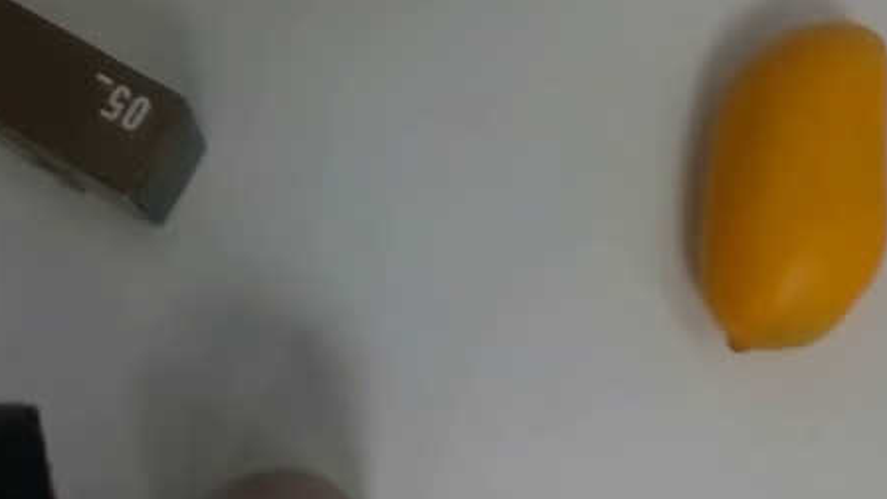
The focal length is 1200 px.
the carton at (44, 92) along-axis offset from the jaw tips ... 24.0 centimeters
the carton at (44, 92) left or right of hand ... Left
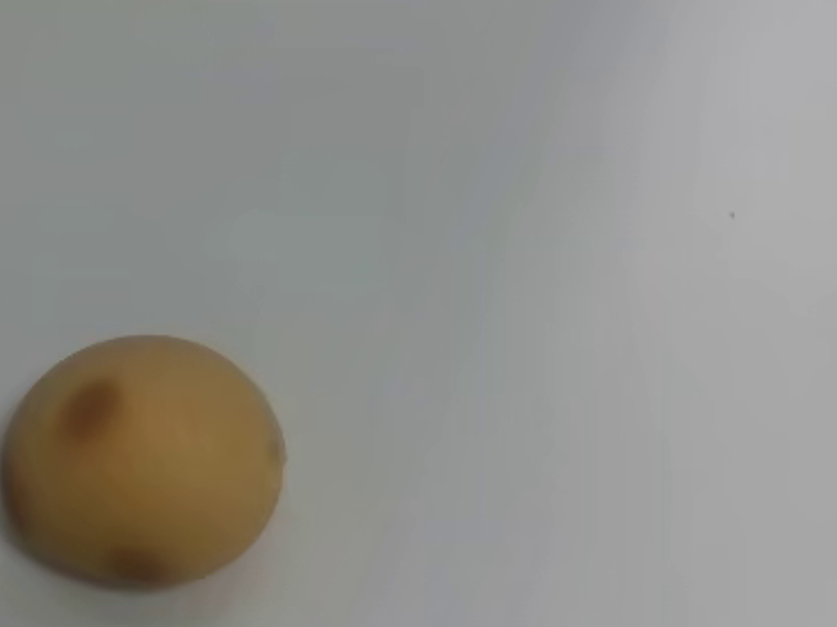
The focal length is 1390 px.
the potato along-axis offset from the jaw tips ... 19.9 centimeters
the potato left or right of hand ... Left
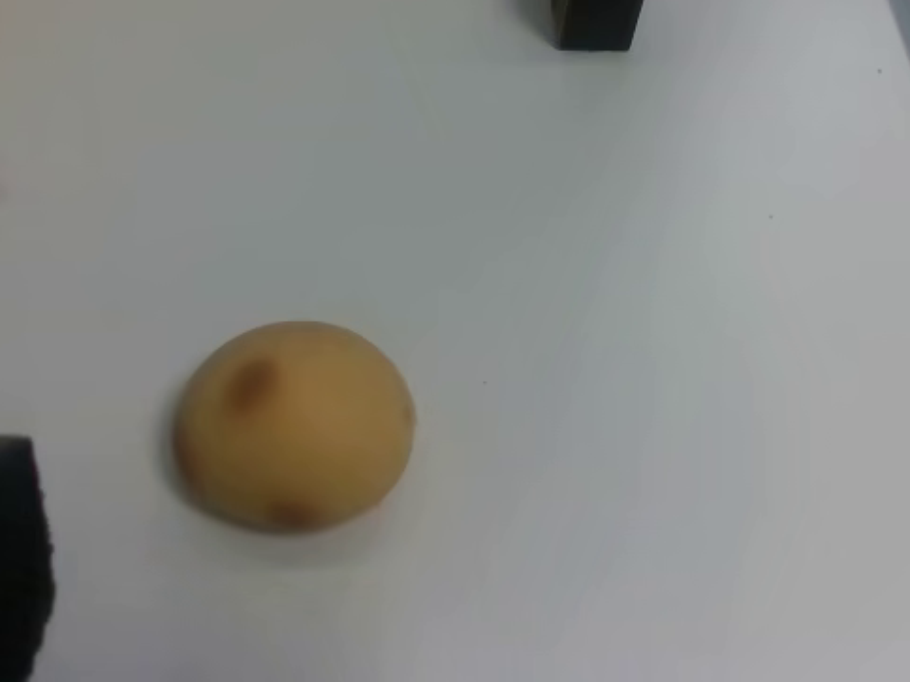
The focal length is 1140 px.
the potato along-axis offset from the jaw tips ... 19.5 centimeters
the potato left or right of hand ... Left
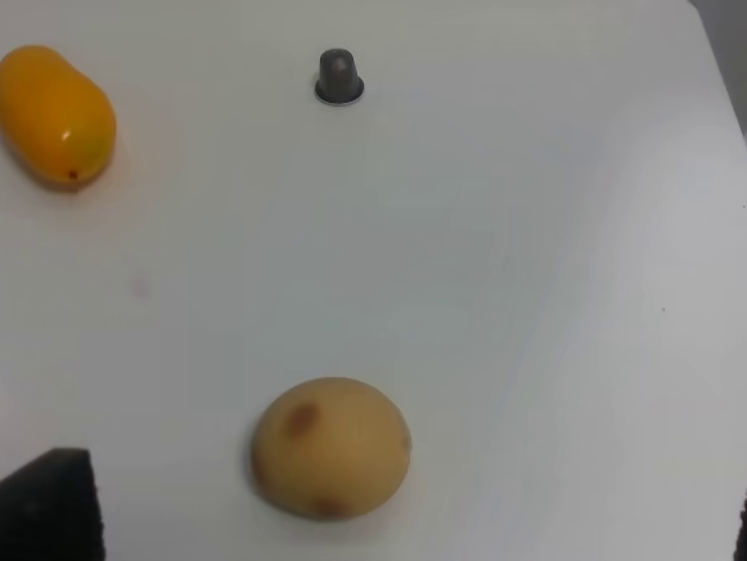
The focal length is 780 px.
the potato along-axis offset from the jaw tips ... 19.9 centimeters
the potato left or right of hand ... Left
